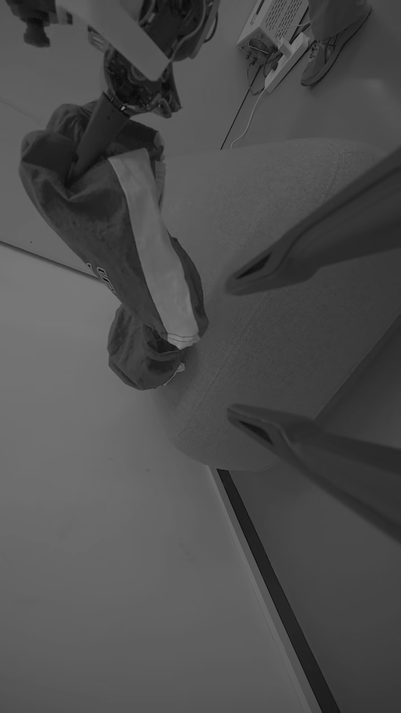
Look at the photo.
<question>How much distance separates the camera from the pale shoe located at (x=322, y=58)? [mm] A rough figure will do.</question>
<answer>864</answer>
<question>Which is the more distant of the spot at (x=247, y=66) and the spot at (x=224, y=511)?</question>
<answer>spot at (x=247, y=66)</answer>
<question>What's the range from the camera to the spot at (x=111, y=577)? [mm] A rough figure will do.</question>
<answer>449</answer>
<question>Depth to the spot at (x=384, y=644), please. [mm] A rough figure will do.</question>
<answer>418</answer>
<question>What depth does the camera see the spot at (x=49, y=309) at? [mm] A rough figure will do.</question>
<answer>1079</answer>
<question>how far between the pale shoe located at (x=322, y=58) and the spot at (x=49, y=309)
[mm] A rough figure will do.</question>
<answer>1344</answer>
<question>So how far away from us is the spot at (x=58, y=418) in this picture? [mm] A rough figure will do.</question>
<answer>673</answer>
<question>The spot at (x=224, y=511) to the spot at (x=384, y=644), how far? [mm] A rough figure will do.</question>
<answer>380</answer>
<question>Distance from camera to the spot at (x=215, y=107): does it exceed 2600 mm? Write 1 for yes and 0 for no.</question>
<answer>0</answer>
